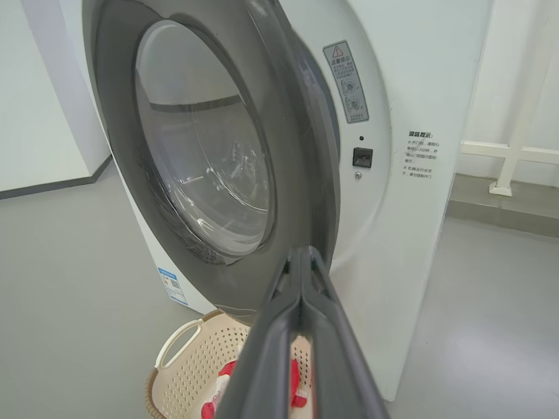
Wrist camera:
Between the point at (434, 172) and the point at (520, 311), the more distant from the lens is the point at (520, 311).
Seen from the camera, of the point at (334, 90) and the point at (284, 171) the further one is the point at (334, 90).
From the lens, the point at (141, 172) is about 0.504m away.
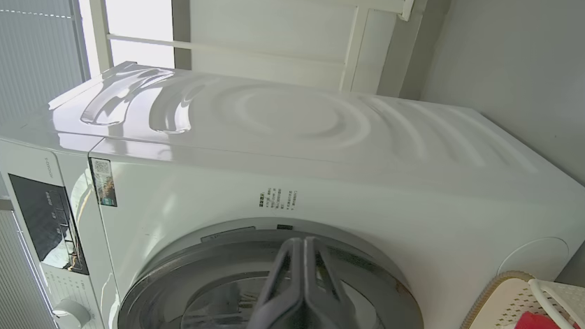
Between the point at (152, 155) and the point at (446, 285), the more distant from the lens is the point at (446, 285).
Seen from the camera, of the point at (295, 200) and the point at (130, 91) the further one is the point at (130, 91).
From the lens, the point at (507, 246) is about 0.468m away.
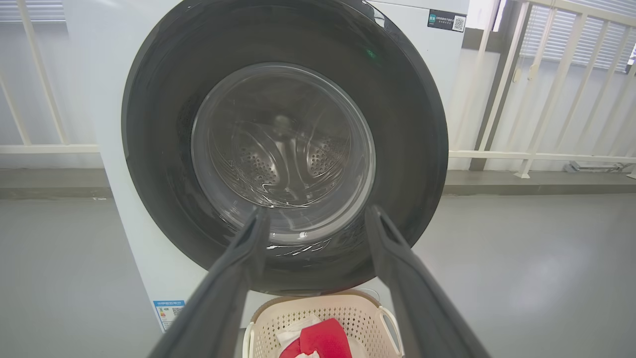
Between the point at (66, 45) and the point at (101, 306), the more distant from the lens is the point at (66, 45).
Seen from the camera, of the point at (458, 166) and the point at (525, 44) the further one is the point at (458, 166).
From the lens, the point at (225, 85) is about 0.364m away.
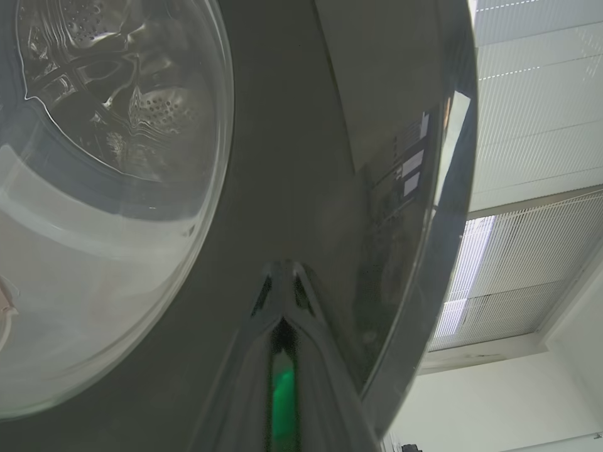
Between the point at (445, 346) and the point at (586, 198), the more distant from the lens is the point at (445, 346).
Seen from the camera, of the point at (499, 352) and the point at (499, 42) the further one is the point at (499, 352).
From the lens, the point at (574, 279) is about 2.129m away.
